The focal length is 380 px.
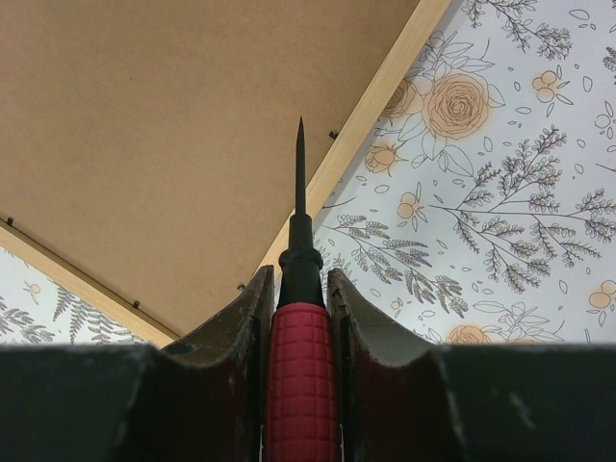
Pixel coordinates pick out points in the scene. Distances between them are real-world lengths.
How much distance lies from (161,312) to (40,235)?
4.44 inches

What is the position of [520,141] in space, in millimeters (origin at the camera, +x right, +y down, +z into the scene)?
(133, -56, 232)

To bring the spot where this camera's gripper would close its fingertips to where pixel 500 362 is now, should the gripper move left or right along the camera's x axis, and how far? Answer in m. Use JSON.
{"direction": "right", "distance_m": 0.019}

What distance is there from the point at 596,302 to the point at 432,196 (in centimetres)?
12.8

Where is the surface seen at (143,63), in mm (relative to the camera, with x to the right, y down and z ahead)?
(-110, -114, 252)

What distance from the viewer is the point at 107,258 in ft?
0.943

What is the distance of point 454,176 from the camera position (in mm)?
242

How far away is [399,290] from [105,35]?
0.266m

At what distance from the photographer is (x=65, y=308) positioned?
312mm

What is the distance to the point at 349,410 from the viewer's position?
0.287ft

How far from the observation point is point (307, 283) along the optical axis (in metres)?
0.128

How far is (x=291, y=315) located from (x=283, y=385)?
22 mm

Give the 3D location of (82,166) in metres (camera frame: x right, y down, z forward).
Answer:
(-0.165, -0.049, 0.275)

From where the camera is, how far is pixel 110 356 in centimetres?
3.4

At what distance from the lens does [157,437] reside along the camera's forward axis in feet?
0.130

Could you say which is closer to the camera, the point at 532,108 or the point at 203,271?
the point at 532,108

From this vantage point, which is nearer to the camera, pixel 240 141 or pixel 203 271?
pixel 240 141

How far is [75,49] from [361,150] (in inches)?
8.23

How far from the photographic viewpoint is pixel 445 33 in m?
0.226

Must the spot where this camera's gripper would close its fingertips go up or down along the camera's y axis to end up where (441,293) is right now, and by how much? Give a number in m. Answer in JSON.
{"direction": "down", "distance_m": 0.024}

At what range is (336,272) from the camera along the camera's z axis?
0.458ft

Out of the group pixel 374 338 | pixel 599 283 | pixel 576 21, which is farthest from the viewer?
pixel 599 283

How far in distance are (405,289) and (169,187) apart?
181 mm

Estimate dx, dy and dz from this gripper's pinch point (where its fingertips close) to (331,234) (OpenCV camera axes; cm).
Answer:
(2.0, -1.6, 11.4)

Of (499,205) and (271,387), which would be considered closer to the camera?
(271,387)

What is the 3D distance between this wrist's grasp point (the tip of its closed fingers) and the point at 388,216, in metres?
0.123

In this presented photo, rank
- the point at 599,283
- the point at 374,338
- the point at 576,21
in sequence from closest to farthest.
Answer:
the point at 374,338, the point at 576,21, the point at 599,283
